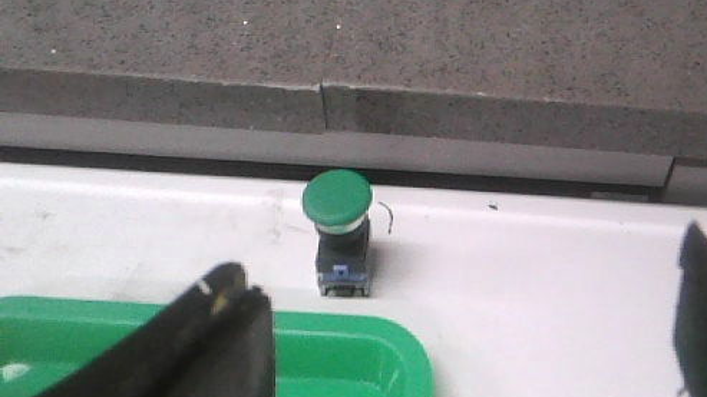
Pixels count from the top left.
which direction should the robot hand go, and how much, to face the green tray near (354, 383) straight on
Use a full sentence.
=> The in-plane displacement between the gripper axis and the green tray near (354, 383) amounts to 5.8 cm left and 19.9 cm down.
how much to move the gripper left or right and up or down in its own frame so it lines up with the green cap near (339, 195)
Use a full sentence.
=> It's 6.8 cm left and 10.5 cm down in the gripper's frame.
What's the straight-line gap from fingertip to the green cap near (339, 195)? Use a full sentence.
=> From the fingertips, the distance to the green cap near (339, 195) comes to 27.5 cm.
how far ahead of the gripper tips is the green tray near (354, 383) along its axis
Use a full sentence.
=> Ignoring sideways offset, the green tray near (354, 383) is ahead of the fingertips along the tool axis by 21.0 cm.
